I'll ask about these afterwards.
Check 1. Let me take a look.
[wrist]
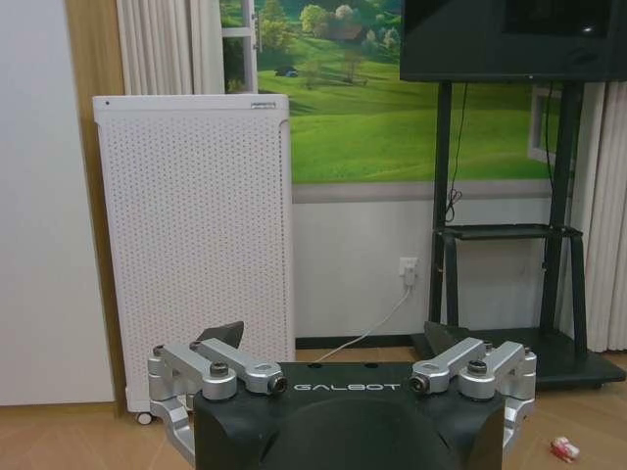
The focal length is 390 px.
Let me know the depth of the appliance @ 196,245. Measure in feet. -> 3.9
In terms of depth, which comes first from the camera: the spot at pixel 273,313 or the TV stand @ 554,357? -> spot at pixel 273,313
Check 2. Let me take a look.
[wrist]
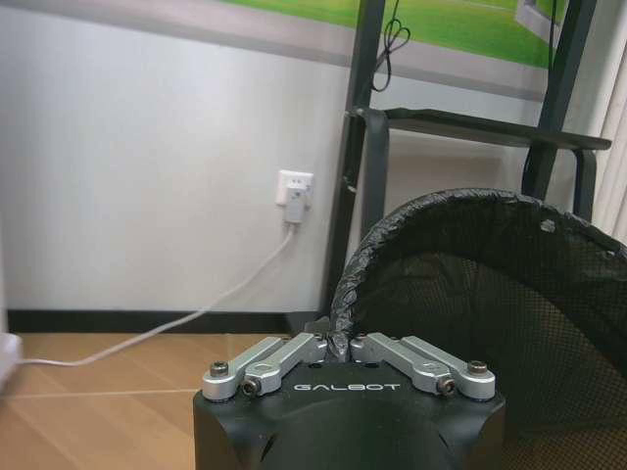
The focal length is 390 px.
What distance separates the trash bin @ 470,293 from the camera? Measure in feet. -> 0.9
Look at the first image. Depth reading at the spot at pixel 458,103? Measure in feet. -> 5.3
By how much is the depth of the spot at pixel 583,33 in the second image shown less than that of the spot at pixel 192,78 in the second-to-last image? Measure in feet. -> 1.8
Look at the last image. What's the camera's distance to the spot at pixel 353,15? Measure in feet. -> 2.9
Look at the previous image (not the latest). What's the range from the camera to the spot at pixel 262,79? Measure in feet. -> 5.2
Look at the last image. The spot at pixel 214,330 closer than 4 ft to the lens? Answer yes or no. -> Yes
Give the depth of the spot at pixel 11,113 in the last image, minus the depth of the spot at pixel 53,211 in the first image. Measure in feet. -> -1.3
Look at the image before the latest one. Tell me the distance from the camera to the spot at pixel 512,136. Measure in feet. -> 5.4
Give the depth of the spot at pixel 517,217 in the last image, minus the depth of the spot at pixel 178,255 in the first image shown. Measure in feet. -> -3.1
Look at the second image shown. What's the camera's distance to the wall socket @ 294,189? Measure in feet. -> 3.1
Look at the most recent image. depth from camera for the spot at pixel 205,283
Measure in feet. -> 3.2
